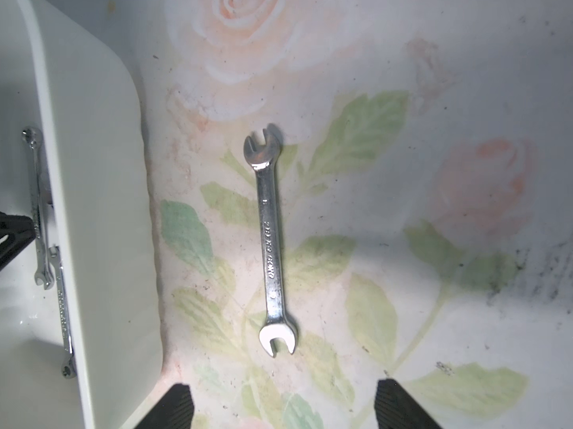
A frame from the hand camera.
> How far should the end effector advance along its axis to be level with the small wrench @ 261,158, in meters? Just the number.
0.089
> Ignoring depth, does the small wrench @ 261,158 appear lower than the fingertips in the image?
no
